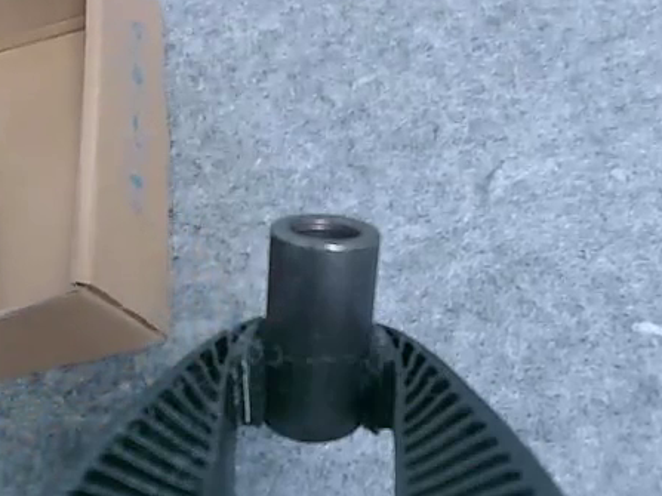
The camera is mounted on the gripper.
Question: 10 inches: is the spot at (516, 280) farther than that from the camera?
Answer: Nope

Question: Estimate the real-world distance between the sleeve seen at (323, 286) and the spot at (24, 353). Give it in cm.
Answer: 13.8 centimetres

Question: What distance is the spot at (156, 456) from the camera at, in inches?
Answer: 3.6 inches, roughly.

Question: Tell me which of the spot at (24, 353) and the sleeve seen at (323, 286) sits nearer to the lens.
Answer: It's the sleeve seen at (323, 286).

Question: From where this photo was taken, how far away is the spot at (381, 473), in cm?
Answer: Roughly 18.8 centimetres.

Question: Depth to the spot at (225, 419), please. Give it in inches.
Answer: About 4.0 inches.

